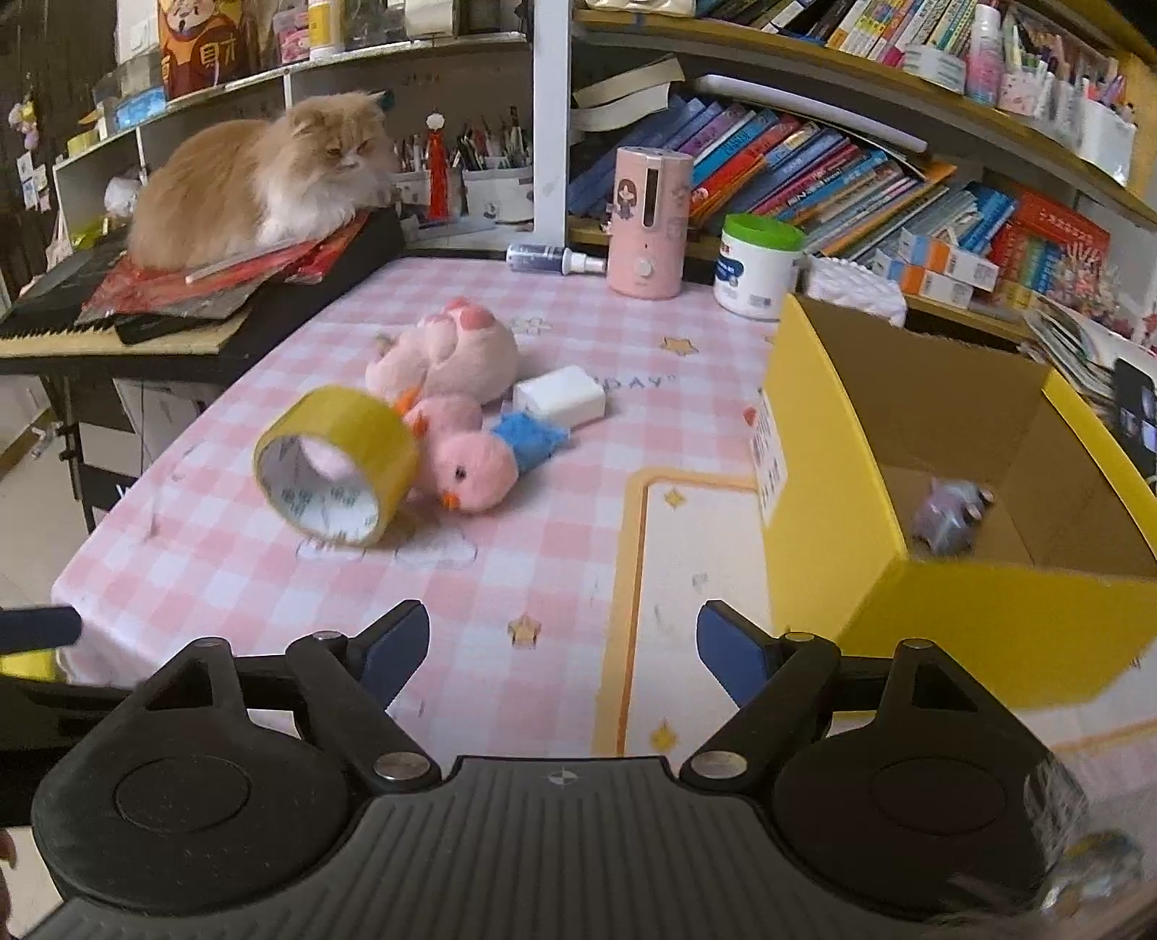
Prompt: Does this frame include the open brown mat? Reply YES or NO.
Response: NO

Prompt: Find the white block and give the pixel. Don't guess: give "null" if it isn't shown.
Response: x=559, y=395

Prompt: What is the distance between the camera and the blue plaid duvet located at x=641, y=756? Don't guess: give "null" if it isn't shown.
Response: null

